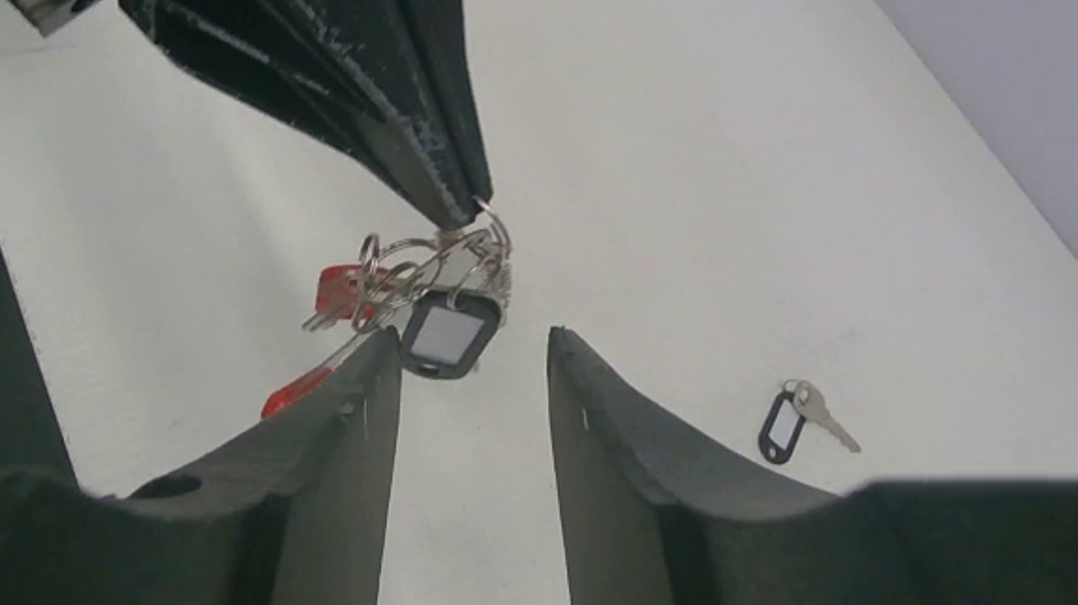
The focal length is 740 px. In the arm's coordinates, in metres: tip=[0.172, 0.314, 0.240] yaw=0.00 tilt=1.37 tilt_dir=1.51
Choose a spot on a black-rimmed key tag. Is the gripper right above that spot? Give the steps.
Black-rimmed key tag: pixel (446, 337)
Where the gripper would land: (339, 514)
Gap right in the image: about 0.005 m
Gap up in the image: about 0.018 m
Image right, in the arm's axes = (cos(yaw), sin(yaw)) = (cos(0.00), sin(0.00)) = (1.000, 0.000)
Image up, in the arm's axes = (-sin(yaw), cos(yaw)) = (0.000, 1.000)
Move = gap right * image right + gap up * image up = 0.005 * (1.000, 0.000) + 0.018 * (0.000, 1.000) = (0.005, 0.018) m
New position = tip + move = (0.172, 0.314) + (0.005, 0.018) = (0.177, 0.332) m
Length of the move = sqrt(0.005^2 + 0.018^2) = 0.019 m
Lined up (within 0.02 m)? 0.019 < 0.02, so yes
